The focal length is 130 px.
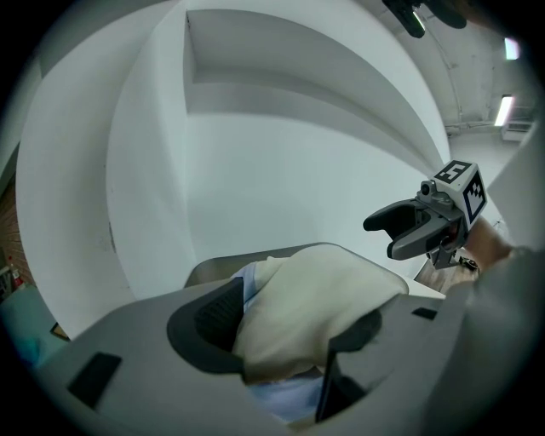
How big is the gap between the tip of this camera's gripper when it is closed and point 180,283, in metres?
0.172

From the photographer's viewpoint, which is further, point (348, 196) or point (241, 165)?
point (348, 196)

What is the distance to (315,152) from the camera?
312 millimetres

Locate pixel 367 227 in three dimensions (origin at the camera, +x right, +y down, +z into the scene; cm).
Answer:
(16.3, 2.0, 19.9)

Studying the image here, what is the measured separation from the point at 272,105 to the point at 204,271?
1.348 ft

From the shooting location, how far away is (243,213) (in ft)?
0.912

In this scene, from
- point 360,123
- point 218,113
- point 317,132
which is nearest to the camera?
point 218,113

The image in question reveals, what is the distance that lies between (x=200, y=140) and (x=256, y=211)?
19.6cm

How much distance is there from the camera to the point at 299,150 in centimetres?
29.7

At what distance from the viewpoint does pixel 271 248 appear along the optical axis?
312 mm

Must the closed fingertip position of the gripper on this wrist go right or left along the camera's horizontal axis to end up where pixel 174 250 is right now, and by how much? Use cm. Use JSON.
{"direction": "left", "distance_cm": 16.2}

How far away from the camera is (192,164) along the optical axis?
0.228 meters

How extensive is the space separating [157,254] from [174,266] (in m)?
0.048

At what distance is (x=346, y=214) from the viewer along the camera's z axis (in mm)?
379

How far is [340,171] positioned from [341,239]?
21.4cm

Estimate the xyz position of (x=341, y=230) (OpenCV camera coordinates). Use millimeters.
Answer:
(209, 43, 381)

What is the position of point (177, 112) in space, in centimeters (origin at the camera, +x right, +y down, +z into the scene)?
(-17.2, -18.5, 15.8)

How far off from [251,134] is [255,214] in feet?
0.594

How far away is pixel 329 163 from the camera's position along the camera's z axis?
1.084ft

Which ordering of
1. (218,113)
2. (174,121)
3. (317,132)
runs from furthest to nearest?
(317,132) → (218,113) → (174,121)

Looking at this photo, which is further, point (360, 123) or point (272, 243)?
point (360, 123)

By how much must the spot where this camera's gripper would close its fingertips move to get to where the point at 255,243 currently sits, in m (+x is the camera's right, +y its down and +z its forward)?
(-0.055, 0.009, 0.187)

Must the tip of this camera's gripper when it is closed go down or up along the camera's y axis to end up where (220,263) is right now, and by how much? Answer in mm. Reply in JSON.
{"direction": "down", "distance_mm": 53}

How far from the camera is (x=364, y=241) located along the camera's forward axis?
17.25 inches

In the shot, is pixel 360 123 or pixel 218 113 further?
pixel 360 123

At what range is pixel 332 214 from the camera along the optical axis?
0.359m

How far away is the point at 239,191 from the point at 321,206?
0.218 m
